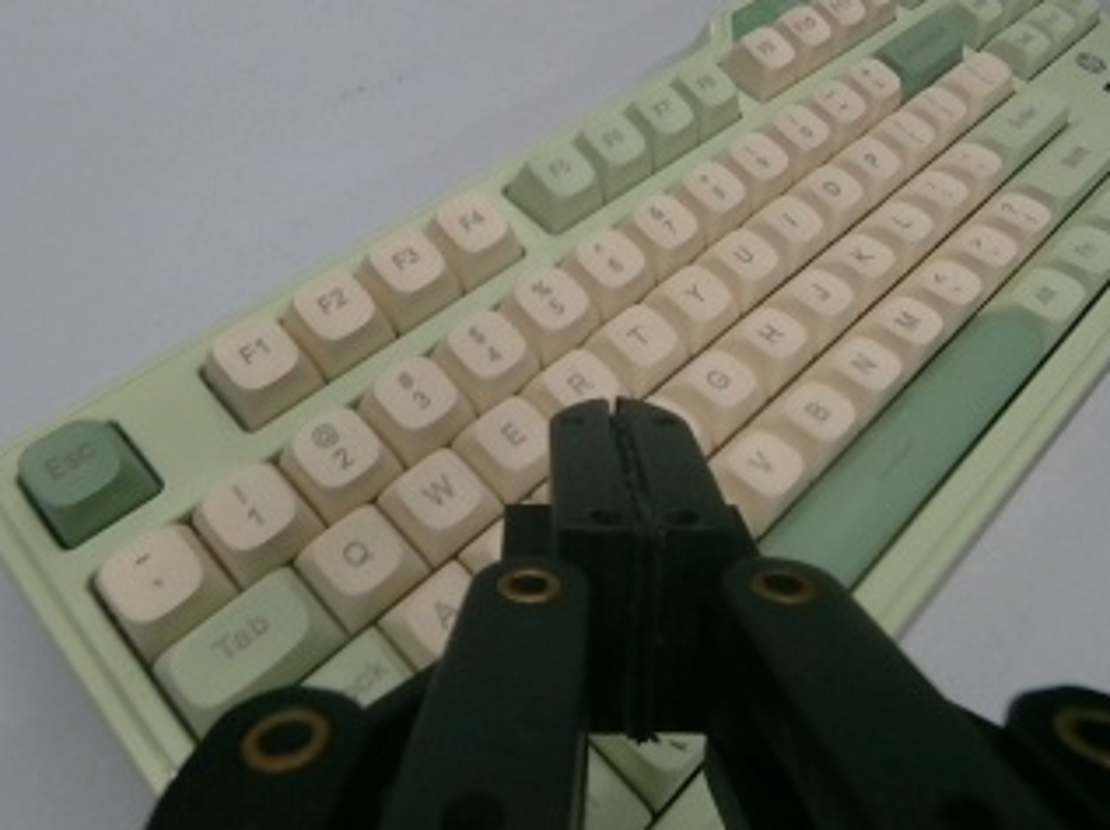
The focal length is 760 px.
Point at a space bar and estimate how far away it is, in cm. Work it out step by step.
Location: (859, 502)
Edge pixels: (879, 417), (944, 476)
Span in the image = √((944 − 879)² + (476 − 417)²) = 88 px
Real span ≈ 1.8 cm
Depth = focal length × real span ÷ span in the image = 760 × 1.8 ÷ 88 = 15.5 cm
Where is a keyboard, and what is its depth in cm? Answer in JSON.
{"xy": [845, 250], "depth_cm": 18.8}
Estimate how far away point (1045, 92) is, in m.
0.230
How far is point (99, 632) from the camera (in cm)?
13.0
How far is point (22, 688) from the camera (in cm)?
15.0
